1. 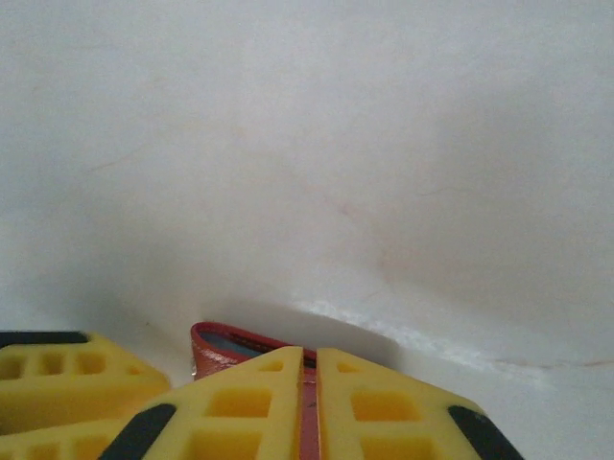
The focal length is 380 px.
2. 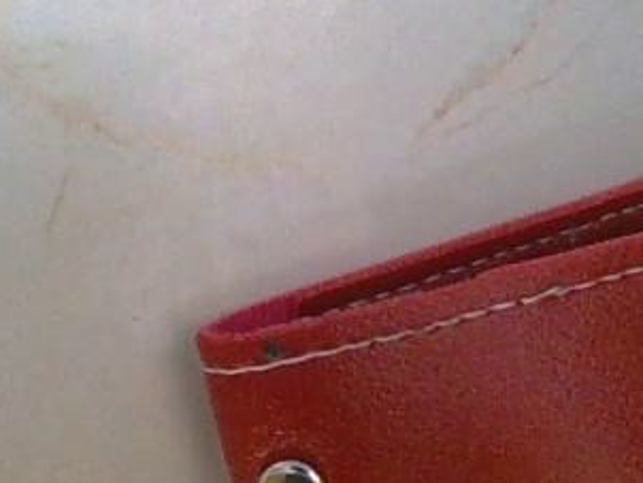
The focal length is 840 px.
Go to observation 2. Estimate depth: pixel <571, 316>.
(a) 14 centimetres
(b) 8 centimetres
(b)
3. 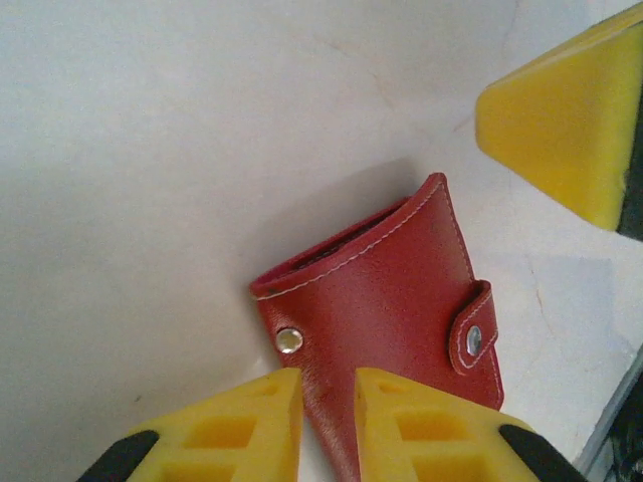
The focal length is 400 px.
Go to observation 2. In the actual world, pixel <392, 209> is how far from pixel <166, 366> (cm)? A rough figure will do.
3 centimetres
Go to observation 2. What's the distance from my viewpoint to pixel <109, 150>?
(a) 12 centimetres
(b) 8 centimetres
(b)
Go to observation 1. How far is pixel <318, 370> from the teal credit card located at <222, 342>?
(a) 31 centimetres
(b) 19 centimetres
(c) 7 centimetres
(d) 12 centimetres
(c)
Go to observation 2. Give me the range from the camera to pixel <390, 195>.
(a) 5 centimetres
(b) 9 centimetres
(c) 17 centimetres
(b)
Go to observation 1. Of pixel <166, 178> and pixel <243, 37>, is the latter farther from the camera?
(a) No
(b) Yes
(a)
